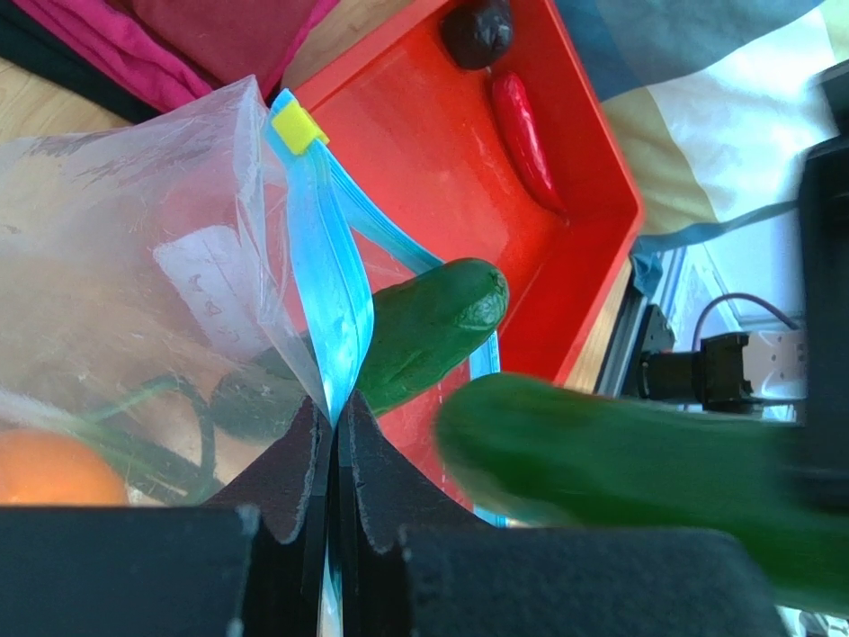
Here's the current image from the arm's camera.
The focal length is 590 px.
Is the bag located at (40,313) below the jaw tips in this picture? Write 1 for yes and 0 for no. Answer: 0.
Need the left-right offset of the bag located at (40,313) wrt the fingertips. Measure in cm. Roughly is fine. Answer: 14cm left.
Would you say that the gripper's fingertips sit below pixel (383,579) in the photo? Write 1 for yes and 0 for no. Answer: 0.
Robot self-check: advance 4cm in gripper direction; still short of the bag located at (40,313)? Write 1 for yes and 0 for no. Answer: 1
